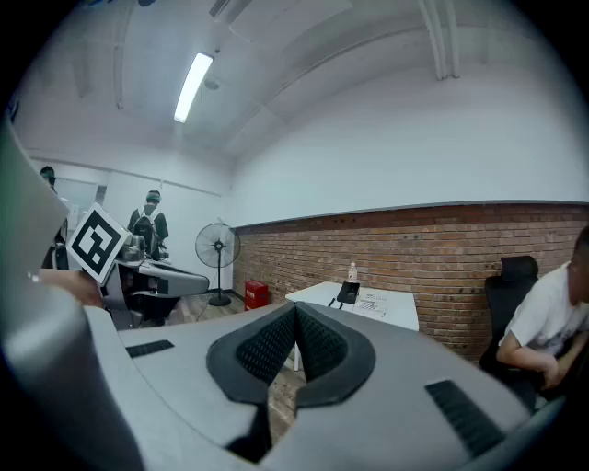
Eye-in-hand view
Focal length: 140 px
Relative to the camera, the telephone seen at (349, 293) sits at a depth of 0.8 metres.
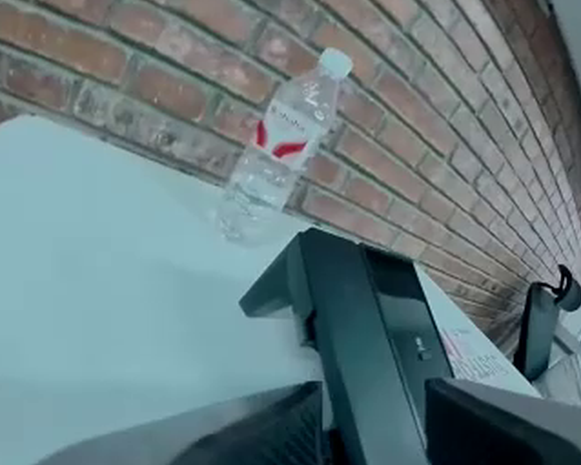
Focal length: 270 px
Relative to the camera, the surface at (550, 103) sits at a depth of 0.5 metres.
